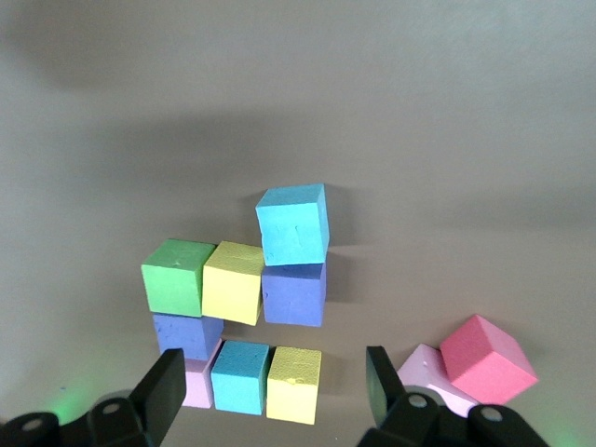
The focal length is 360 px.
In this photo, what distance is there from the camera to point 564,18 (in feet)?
0.938

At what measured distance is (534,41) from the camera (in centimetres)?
29.5

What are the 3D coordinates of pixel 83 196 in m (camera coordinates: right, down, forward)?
(-0.254, -0.034, 0.420)

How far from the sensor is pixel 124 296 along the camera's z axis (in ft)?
1.557

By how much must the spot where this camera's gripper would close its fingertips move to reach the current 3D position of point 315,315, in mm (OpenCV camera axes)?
(26, 33, 205)

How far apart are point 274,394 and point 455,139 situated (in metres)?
0.343

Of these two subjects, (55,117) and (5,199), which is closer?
(55,117)

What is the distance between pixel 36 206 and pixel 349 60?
404 millimetres

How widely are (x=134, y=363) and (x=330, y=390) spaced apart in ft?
0.943

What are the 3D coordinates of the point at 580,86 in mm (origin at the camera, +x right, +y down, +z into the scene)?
(238, -118, 303)

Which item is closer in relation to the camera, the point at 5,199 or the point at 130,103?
the point at 130,103

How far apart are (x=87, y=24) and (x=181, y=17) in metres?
0.096

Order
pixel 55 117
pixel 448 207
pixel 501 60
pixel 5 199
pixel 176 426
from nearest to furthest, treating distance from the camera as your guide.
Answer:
pixel 501 60 < pixel 448 207 < pixel 55 117 < pixel 5 199 < pixel 176 426

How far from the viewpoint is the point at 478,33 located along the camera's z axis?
298 mm

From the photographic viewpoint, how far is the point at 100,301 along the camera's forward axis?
0.485m

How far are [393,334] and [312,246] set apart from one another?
0.182 m

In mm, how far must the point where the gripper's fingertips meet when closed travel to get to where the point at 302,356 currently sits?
309

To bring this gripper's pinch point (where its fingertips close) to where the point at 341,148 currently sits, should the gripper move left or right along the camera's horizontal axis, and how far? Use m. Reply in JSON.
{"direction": "right", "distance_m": 0.051}

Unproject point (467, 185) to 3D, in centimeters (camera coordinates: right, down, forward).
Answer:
(16.4, -3.8, 35.0)

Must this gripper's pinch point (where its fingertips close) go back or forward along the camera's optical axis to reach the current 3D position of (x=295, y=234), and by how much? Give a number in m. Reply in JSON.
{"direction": "forward", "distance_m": 0.170}

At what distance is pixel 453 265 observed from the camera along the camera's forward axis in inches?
15.24

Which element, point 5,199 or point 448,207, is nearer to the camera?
point 448,207

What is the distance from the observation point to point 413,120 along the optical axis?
0.334 m

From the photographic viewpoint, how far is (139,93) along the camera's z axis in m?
0.361

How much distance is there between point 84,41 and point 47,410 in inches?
23.44

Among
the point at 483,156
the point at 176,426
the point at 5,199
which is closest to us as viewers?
the point at 483,156

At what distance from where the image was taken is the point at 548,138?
32.2 centimetres
